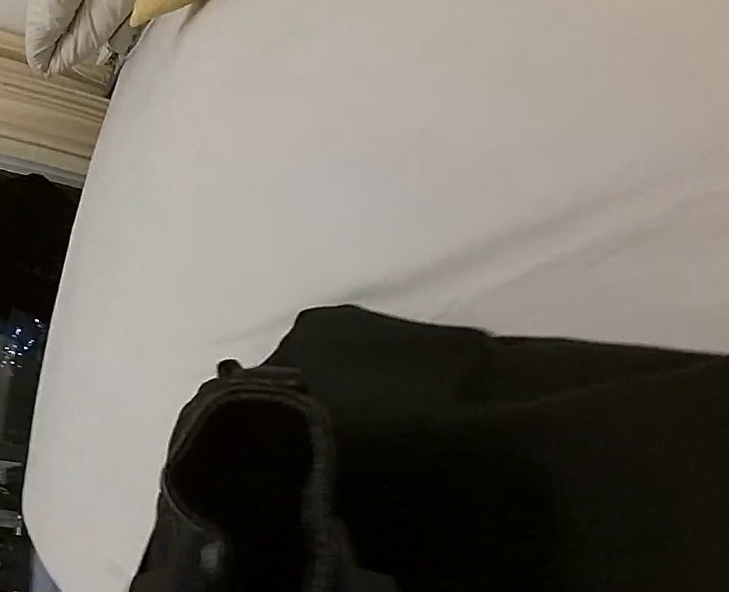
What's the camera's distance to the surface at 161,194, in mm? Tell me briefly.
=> In this image, the depth of the surface at 161,194 is roughly 569 millimetres.
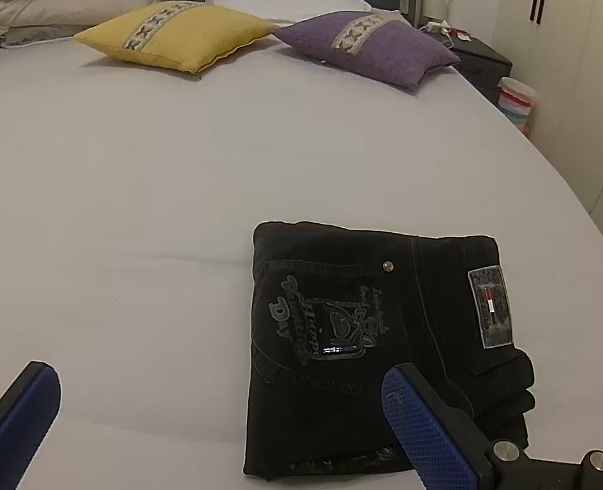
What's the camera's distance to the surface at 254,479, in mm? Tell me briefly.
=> In this image, the depth of the surface at 254,479 is roughly 249 millimetres.
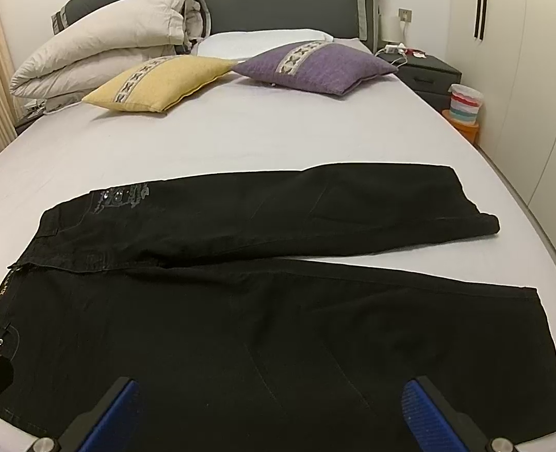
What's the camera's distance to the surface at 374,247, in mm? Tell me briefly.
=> In this image, the depth of the surface at 374,247 is roughly 358 millimetres.
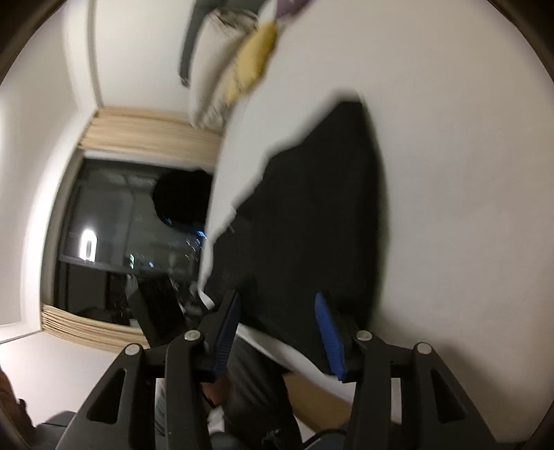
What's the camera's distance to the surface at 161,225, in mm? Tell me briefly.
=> In this image, the depth of the surface at 161,225 is roughly 2331 millimetres.
